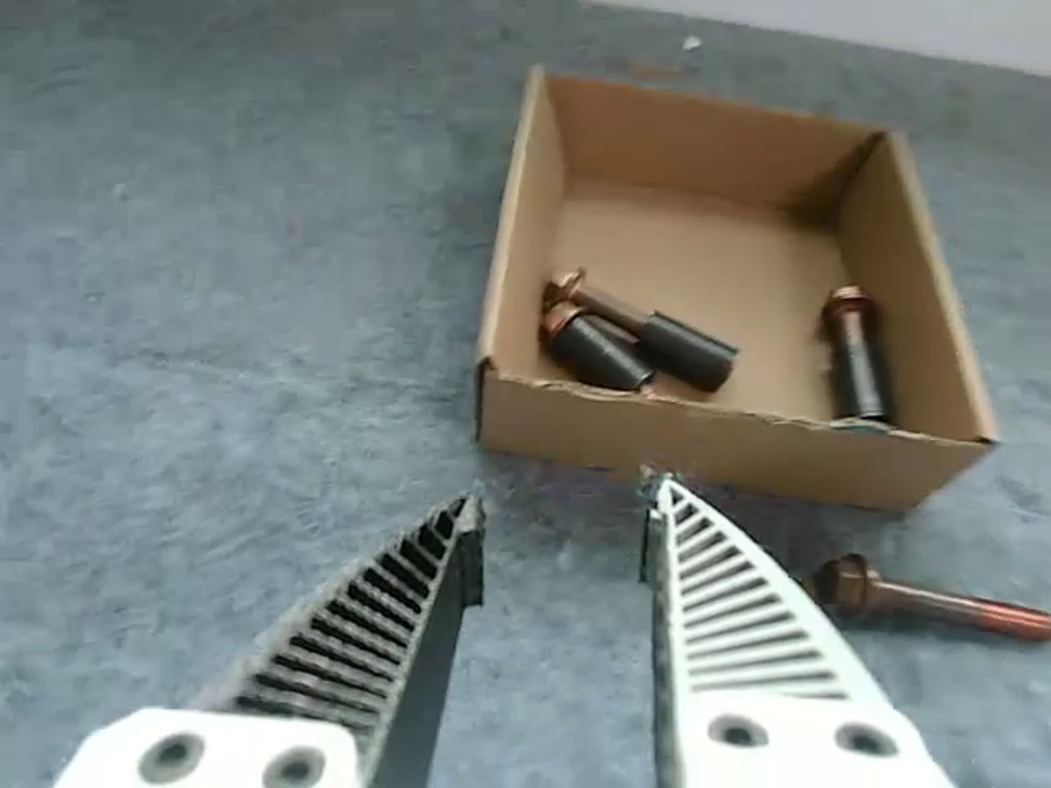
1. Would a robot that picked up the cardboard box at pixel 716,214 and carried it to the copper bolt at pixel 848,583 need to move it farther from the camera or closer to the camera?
closer
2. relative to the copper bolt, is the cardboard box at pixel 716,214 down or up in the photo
up
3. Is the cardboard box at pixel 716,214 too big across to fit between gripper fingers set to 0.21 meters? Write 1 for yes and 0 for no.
0
